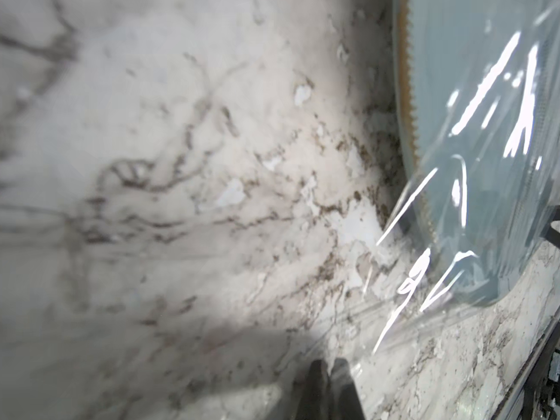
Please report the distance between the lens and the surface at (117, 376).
65 millimeters
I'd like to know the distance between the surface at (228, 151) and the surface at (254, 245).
24 millimeters
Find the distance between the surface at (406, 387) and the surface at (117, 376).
131 millimeters
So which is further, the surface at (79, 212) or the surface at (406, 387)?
the surface at (406, 387)
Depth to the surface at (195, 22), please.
65 millimeters
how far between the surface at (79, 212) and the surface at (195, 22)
42 millimeters
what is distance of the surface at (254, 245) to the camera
79 millimeters
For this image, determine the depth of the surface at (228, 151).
72 millimeters
